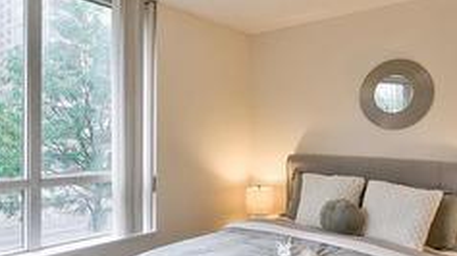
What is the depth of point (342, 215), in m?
2.598
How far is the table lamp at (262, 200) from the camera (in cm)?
350.4
